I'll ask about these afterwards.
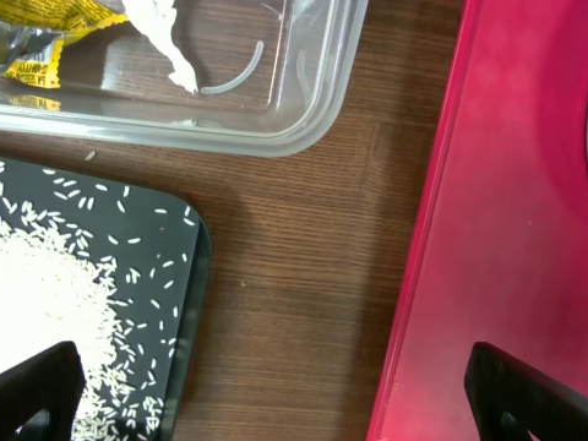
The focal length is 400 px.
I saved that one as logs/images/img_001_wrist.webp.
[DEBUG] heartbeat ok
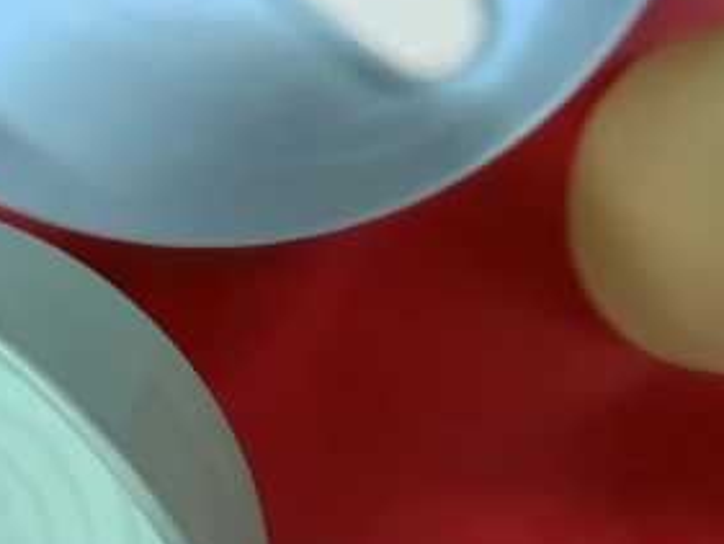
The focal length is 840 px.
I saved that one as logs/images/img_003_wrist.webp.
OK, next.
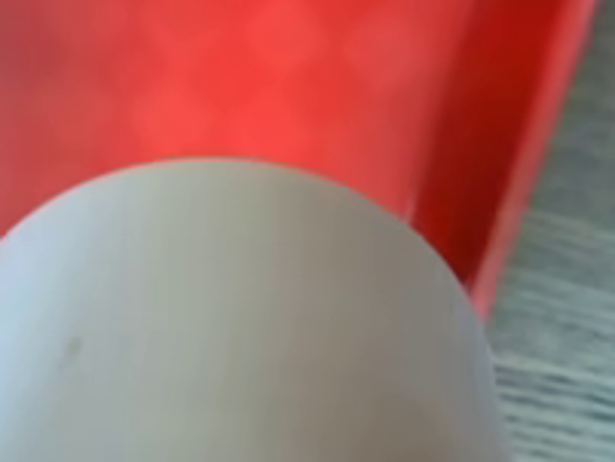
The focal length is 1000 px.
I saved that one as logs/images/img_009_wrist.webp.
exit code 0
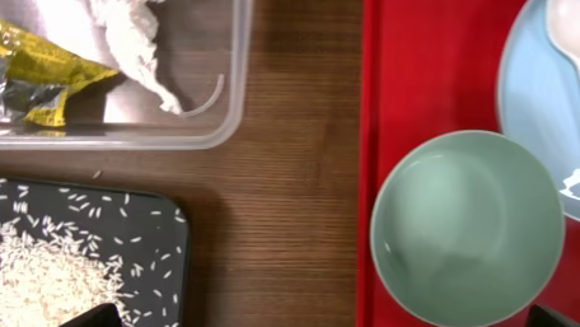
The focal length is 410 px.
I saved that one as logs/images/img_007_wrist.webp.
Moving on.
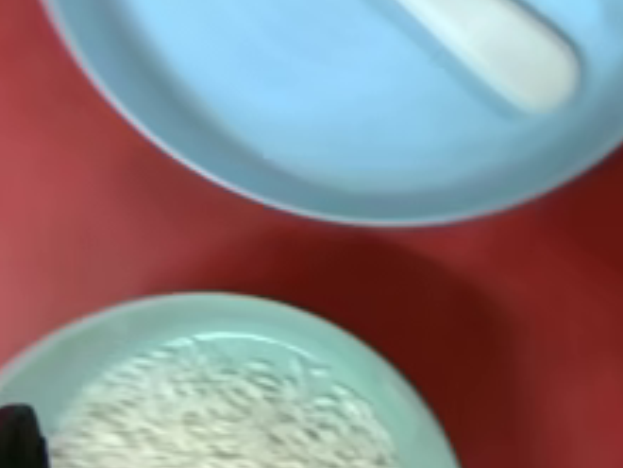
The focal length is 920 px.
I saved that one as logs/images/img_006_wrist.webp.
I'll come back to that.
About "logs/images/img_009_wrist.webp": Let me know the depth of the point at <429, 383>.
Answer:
9 centimetres
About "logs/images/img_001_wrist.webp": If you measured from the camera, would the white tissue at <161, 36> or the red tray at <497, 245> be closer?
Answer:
the white tissue
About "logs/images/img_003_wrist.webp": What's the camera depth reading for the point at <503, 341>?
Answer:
18 centimetres
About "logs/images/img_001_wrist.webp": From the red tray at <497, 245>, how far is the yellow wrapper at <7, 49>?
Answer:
27 centimetres
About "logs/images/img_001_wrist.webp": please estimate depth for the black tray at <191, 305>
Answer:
22 centimetres
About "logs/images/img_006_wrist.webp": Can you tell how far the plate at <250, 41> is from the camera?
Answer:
24 centimetres
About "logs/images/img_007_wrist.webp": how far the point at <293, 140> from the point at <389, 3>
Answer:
11 centimetres
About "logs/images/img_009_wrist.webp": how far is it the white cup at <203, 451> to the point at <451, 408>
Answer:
3 centimetres
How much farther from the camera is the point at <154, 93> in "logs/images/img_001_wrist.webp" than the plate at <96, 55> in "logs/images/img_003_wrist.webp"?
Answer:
3 centimetres
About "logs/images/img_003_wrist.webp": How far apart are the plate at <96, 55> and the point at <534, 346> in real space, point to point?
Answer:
11 centimetres
